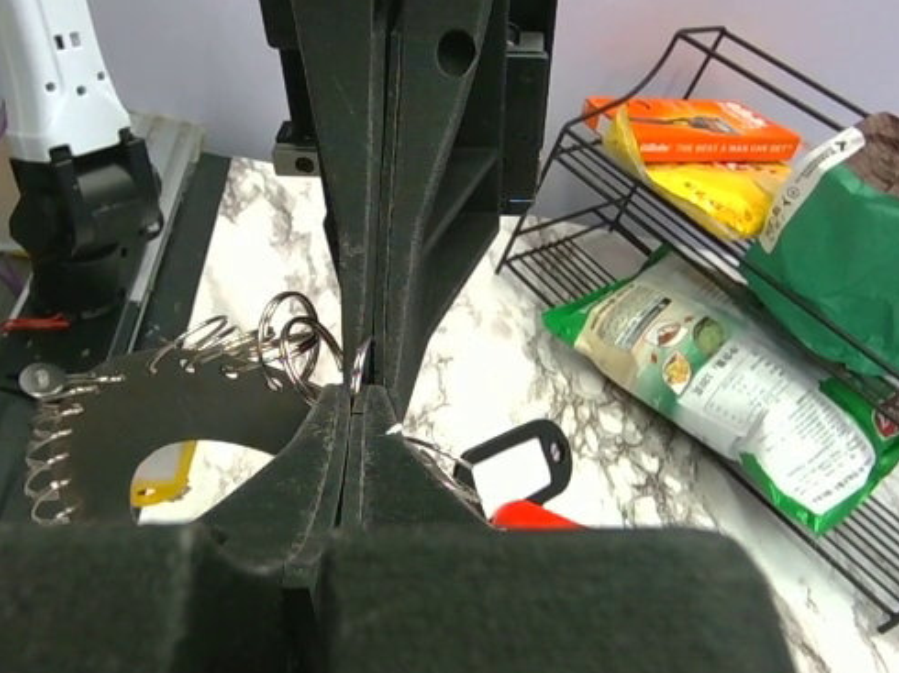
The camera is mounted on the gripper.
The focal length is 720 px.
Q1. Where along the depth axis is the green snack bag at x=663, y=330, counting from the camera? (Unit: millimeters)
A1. 580

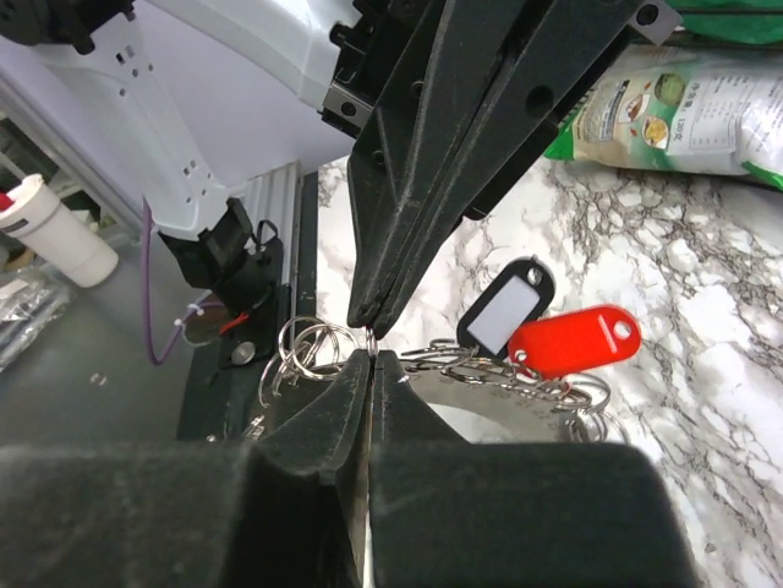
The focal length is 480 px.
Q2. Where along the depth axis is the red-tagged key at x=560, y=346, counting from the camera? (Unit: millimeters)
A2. 175

